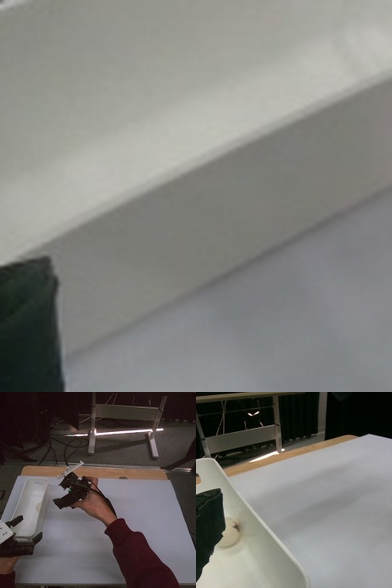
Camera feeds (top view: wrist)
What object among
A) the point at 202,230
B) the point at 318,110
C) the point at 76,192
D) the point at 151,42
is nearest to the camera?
the point at 318,110

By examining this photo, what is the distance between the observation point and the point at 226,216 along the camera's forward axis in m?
0.265

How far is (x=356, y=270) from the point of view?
1.009ft

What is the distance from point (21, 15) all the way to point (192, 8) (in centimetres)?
7.0

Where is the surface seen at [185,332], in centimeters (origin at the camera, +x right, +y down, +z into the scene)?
(-0.3, 5.6, 30.1)

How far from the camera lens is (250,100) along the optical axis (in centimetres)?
35.5

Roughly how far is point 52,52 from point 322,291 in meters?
0.141

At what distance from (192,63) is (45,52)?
0.069 metres

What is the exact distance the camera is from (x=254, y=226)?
0.923 ft

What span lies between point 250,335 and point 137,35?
0.128 meters

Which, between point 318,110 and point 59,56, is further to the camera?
point 59,56

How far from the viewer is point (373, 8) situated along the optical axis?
352mm

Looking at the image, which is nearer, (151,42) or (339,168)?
(339,168)

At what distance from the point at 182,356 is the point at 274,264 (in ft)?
0.180

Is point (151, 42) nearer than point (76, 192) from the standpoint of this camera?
Yes

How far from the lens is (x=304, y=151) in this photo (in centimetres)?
25.5

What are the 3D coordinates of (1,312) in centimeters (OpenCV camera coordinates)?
(-1.8, 1.1, 7.4)

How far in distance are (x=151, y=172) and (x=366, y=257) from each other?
104 mm

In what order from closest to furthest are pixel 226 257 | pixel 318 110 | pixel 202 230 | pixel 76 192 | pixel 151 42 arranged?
pixel 318 110
pixel 202 230
pixel 226 257
pixel 151 42
pixel 76 192

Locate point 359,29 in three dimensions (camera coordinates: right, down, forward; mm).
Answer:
(81, -81, 362)

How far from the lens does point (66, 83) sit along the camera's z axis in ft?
1.011

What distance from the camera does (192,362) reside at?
0.966ft

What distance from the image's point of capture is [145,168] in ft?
1.127
